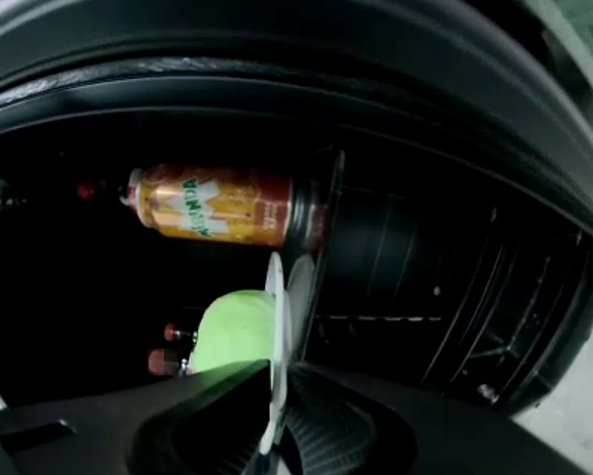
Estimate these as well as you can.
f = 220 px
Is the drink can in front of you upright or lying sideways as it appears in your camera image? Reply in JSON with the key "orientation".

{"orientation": "sideways"}

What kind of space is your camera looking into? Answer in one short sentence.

It is looking into a dark, black-walled compartment with a curved rim.

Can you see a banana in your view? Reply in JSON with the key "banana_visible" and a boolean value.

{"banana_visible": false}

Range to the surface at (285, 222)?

15.1cm.

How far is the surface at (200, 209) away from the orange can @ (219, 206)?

1.3cm.

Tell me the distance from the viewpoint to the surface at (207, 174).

14.1cm.

